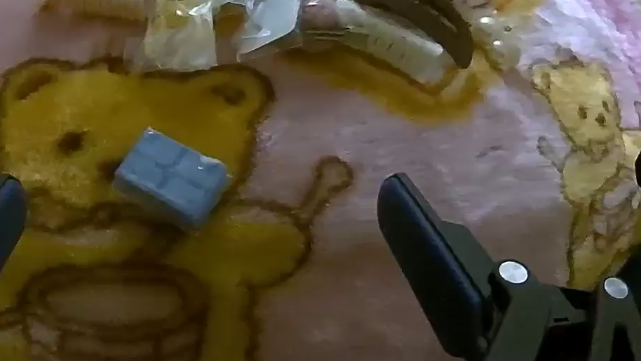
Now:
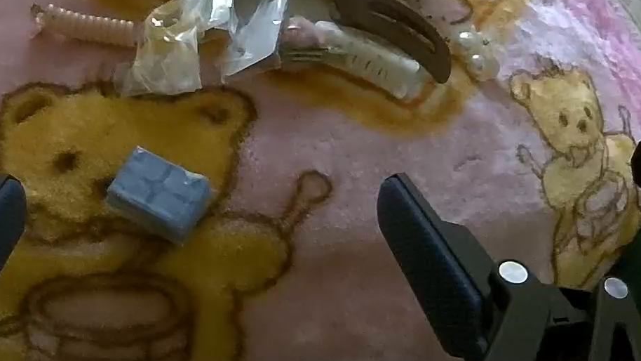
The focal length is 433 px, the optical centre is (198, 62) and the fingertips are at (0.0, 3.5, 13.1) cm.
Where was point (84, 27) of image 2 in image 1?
out of view
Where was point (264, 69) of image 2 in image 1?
[283, 48]
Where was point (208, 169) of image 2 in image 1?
[224, 153]
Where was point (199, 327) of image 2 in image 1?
[211, 323]
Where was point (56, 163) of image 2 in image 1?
[61, 144]
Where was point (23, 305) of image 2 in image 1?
[23, 296]
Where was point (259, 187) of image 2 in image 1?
[277, 174]
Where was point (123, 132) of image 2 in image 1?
[132, 111]
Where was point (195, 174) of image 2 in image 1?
[210, 158]
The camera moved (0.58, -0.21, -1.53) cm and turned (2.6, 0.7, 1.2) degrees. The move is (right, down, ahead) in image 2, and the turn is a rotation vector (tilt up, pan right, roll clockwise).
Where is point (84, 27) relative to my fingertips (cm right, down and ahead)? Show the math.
Same point in image 1: out of view, so can't triangulate
Depth ≈ 27.8 cm
Right of the camera ≈ -7.5 cm
Down from the camera ≈ -2.3 cm
From the fingertips = (right, down, depth) − fingertips = (-7.5, -2.3, 27.8) − (0.0, 3.5, 13.1) = (-7.5, -5.8, 14.7) cm
Would closing now pinch that exact spot? no
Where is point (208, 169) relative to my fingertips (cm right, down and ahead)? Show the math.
Same point in image 1: (224, 153)
Lens distortion: small
Without the rotation = (224, 153) rotated by (-2.6, -0.7, -1.2) degrees = (221, 173)
Shift in x = 221 − 208 = 13 px
Pixels from centre = 221 − 198 = 23 px
Depth = (focal length × move right − pixels from centre × move ahead) / shift = (433 × 0.58 − 23 × (-1.53)) / 13 = (251.14 − (-35.19)) / 13 = 286.33 / 13 = 22.0 cm
Right of the camera ≈ 0.5 cm
Down from the camera ≈ 5.6 cm
From the fingertips = (right, down, depth) − fingertips = (0.5, 5.6, 22.0) − (0.0, 3.5, 13.1) = (0.5, 2.1, 8.9) cm
Would closing now pinch that exact spot? no
